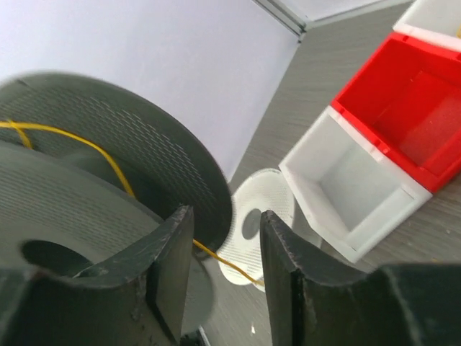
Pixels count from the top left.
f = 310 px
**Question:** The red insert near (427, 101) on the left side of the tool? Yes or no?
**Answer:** No.

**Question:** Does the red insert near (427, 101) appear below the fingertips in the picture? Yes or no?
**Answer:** No.

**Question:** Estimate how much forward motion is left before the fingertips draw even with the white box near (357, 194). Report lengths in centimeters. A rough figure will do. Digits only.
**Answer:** 18

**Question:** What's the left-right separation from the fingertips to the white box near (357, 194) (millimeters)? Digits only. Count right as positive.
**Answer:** 184

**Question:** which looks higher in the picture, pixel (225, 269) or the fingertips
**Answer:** The fingertips.

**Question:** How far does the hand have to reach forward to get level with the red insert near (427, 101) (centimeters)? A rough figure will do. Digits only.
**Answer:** 26

